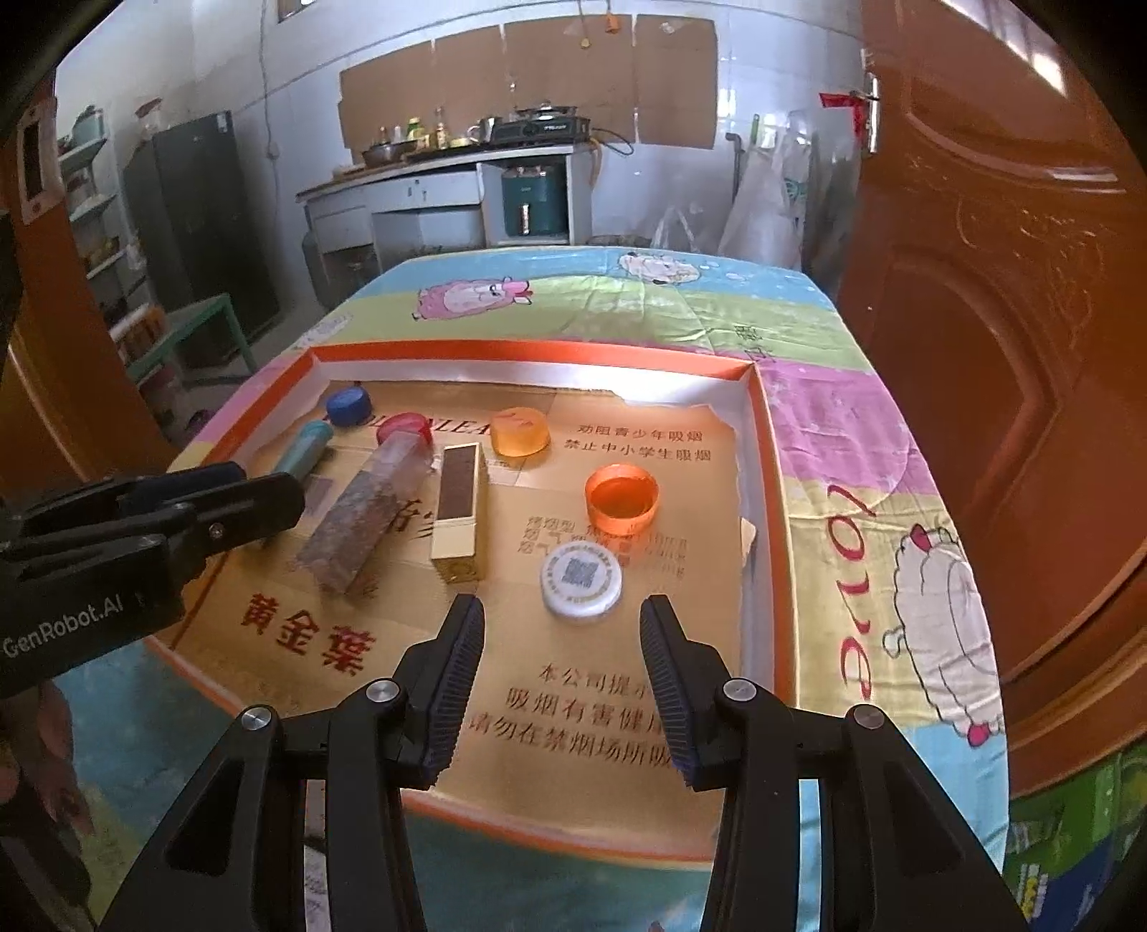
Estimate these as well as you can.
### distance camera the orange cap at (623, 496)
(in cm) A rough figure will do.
18 cm.

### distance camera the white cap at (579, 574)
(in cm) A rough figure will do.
16 cm.

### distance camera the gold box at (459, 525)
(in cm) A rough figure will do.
16 cm.

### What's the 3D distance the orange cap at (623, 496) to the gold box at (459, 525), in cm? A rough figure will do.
7 cm.

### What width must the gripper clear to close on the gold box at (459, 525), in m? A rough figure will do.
0.02 m.

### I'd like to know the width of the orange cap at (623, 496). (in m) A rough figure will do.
0.03 m.

